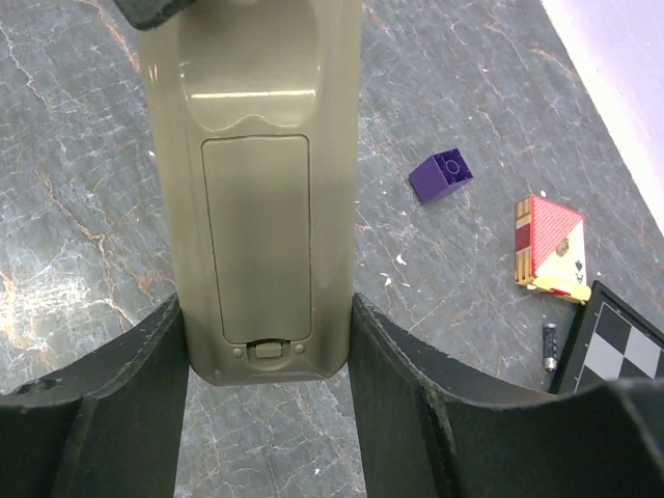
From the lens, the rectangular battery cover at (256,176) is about 10cm away.
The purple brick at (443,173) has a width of 5cm.
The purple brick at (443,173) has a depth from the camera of 39cm.
